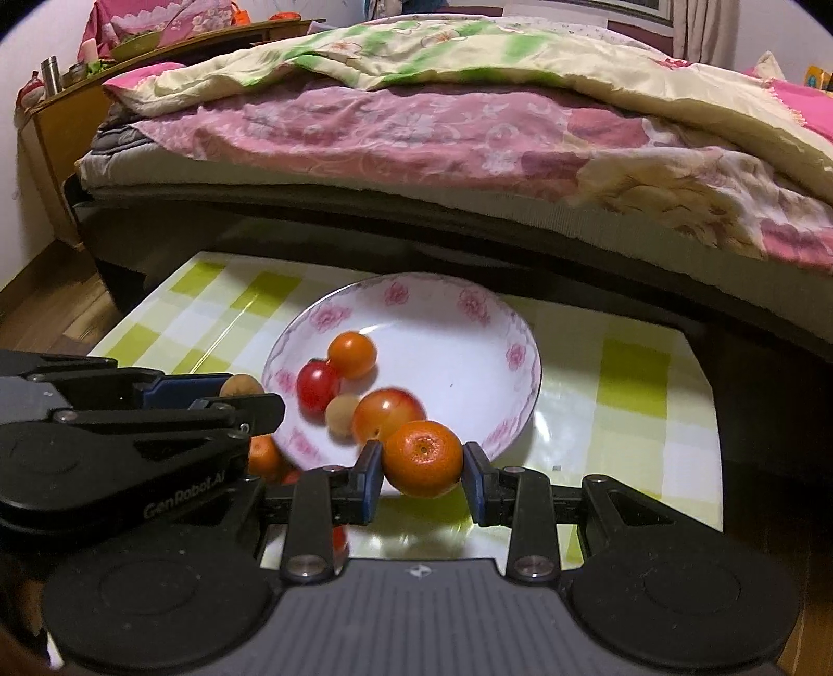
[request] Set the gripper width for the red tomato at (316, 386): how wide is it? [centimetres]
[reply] Approximately 2.8cm.
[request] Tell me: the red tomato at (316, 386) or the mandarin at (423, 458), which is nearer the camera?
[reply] The mandarin.
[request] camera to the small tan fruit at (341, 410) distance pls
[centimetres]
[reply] Approximately 23.5cm.
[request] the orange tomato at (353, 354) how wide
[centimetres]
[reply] Approximately 3.3cm.
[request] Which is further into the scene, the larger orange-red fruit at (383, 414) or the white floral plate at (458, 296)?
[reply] The white floral plate.
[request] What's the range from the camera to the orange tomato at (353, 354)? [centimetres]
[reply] Approximately 25.8cm.
